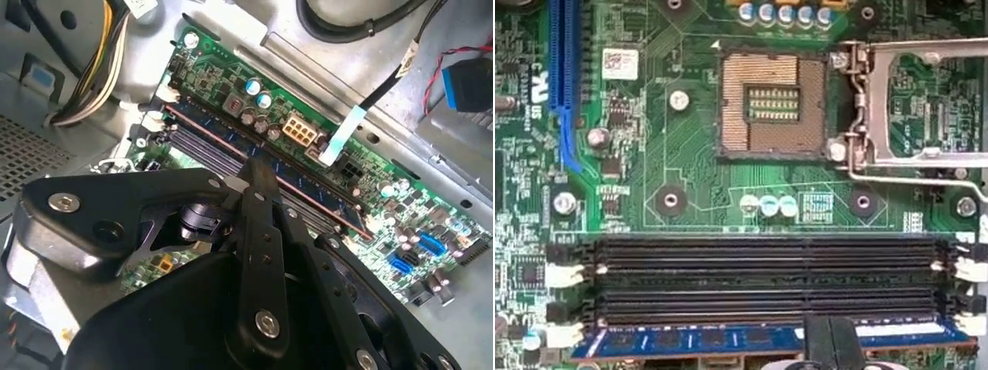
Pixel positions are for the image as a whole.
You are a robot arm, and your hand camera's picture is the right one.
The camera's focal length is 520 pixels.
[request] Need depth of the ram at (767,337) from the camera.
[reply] ~0.185 meters
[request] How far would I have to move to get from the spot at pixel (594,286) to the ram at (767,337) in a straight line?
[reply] ~0.065 meters
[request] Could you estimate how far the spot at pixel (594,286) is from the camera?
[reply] ~0.195 meters
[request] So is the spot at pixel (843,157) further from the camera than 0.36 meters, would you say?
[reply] No
